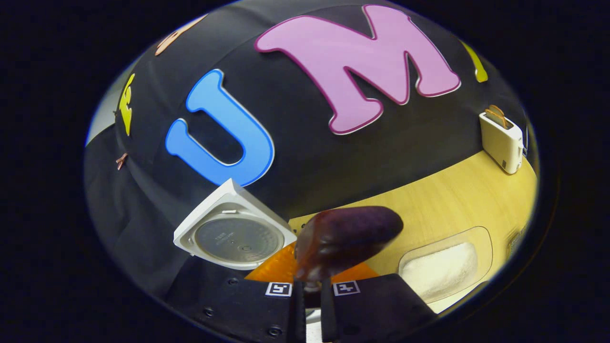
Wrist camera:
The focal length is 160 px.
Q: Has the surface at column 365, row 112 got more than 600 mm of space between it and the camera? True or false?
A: False
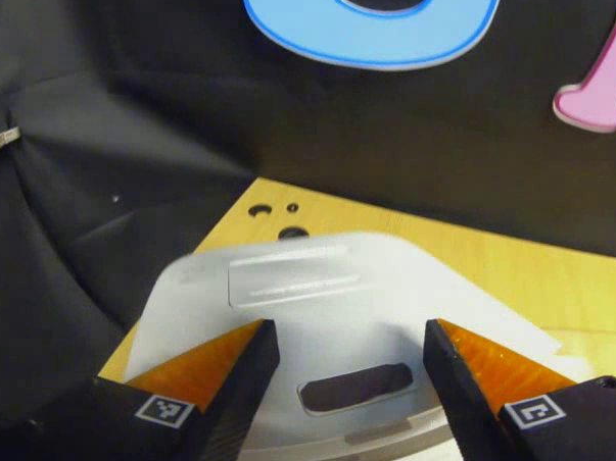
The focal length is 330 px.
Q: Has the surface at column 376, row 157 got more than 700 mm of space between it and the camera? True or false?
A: False
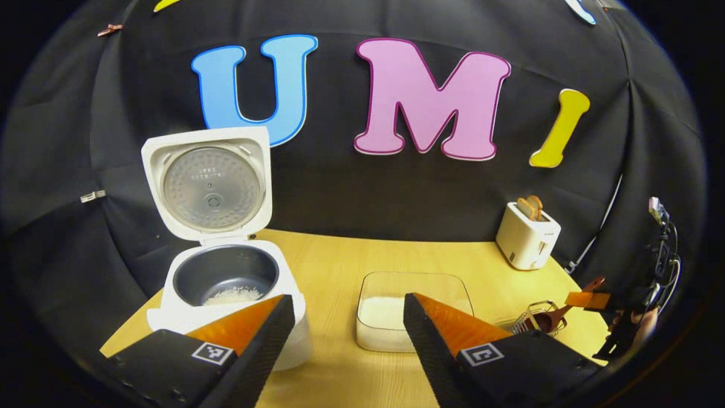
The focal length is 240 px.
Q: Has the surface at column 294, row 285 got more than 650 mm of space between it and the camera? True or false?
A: False
